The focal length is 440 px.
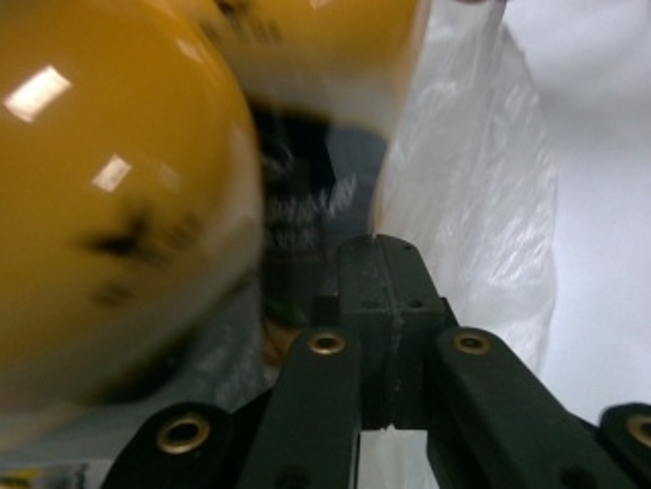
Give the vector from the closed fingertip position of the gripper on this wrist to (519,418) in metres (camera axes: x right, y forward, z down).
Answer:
(0.013, -0.059, 0.014)

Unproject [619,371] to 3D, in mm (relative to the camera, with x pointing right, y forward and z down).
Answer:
(109, 161, 47)

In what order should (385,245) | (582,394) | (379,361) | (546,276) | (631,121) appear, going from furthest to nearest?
(631,121)
(546,276)
(582,394)
(385,245)
(379,361)

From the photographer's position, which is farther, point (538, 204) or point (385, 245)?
point (538, 204)

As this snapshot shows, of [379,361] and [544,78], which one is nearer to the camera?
[379,361]

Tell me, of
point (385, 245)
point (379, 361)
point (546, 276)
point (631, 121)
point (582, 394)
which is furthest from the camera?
point (631, 121)

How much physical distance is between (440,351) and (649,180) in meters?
0.220

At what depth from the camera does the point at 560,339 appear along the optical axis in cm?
16.9

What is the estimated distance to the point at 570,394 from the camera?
156mm

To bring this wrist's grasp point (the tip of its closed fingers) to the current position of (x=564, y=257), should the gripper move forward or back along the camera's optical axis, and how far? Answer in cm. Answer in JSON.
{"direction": "forward", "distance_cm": 8.0}

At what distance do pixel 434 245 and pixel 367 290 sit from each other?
0.118 metres

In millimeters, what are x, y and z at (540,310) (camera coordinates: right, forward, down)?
(87, 177, 27)

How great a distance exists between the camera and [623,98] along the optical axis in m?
0.267

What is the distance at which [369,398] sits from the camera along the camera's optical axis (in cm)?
7.8

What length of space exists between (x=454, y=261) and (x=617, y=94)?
0.581 ft

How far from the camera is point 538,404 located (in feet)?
0.186

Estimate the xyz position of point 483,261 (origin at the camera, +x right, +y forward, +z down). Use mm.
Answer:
(69, 192, 8)

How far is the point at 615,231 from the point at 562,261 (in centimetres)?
3.5

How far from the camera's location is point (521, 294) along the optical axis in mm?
181

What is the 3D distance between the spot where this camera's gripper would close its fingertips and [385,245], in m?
0.012

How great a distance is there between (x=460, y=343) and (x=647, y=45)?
348mm

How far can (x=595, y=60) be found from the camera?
29.3 cm

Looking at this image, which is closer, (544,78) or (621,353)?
(621,353)

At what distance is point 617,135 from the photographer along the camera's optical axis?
9.64 inches

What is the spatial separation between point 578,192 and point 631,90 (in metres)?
0.111

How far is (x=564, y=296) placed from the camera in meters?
0.181

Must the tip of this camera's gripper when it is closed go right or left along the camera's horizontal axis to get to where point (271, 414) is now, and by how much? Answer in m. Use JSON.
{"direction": "left", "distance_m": 0.018}
